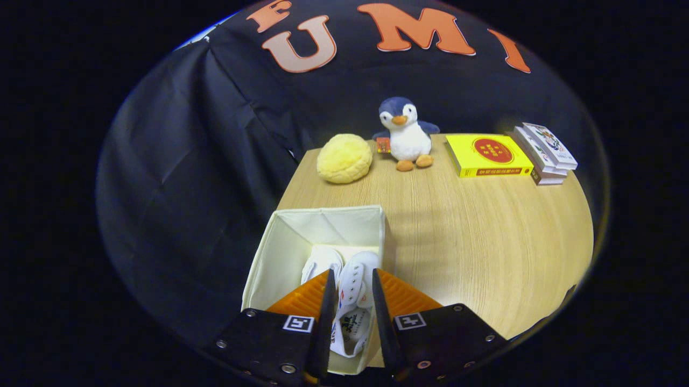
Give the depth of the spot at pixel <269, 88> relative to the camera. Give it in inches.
~24.1 in
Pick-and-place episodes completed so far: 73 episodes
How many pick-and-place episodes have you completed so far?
I have completed 73 episodes so far.
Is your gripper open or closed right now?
Slightly open
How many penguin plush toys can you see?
There is one penguin plush toy.
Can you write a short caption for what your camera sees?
A gripper reaches into a pale box of white shoes on a wooden table, with toys and books behind it.
